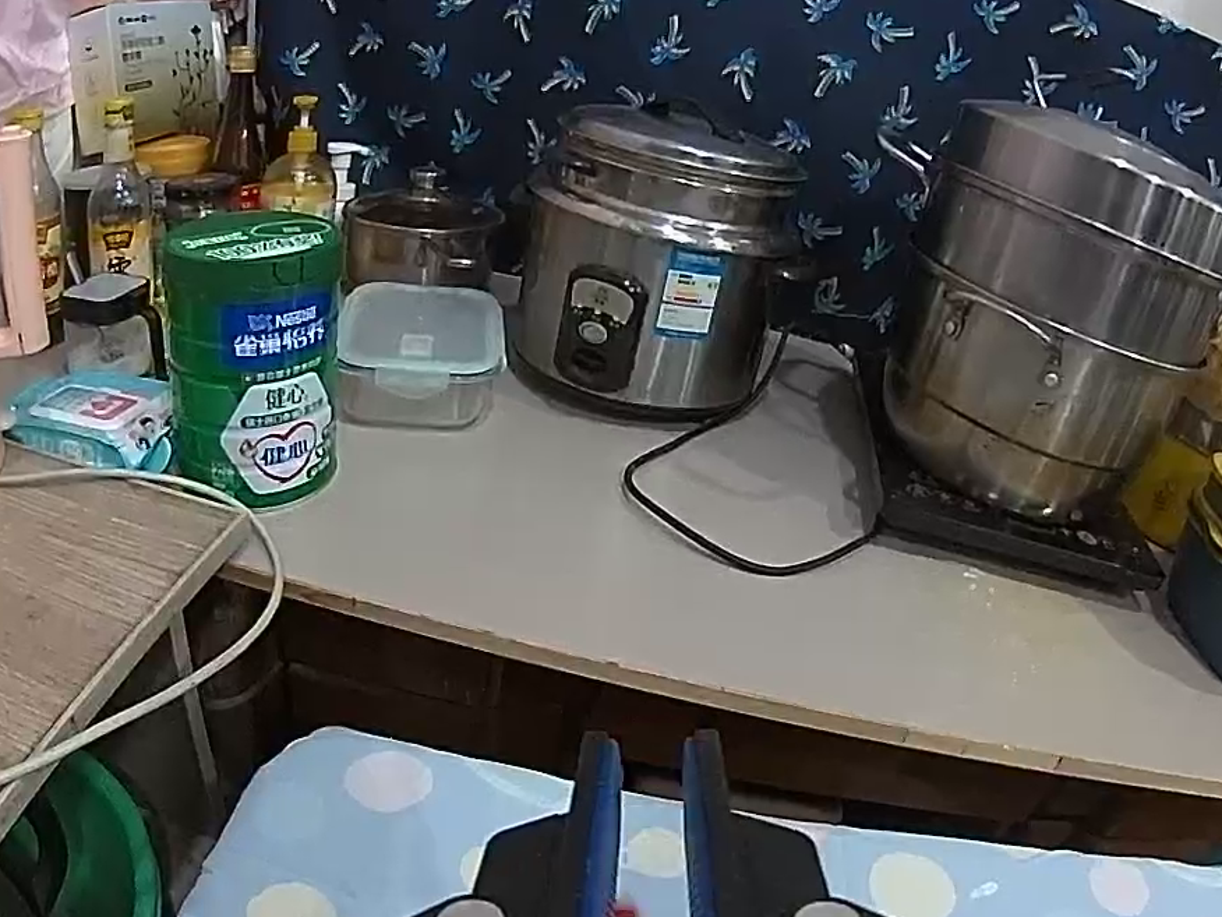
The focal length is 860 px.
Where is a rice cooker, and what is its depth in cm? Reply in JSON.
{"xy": [652, 270], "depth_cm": 69.0}
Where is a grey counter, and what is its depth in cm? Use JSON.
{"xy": [652, 591], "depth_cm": 58.2}
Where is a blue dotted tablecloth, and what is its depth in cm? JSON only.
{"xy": [1000, 912], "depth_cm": 43.8}
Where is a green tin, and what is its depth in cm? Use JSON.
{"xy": [254, 353], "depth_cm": 49.9}
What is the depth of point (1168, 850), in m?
0.710
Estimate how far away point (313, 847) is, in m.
0.406
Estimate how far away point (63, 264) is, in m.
0.684
